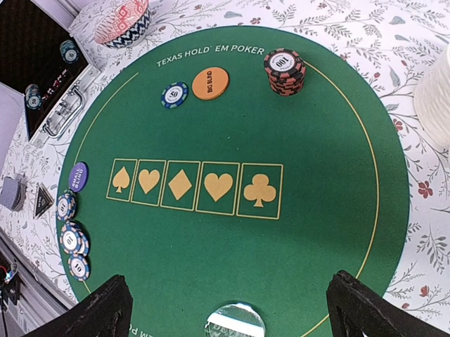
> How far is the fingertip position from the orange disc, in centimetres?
Approx. 25.3 centimetres
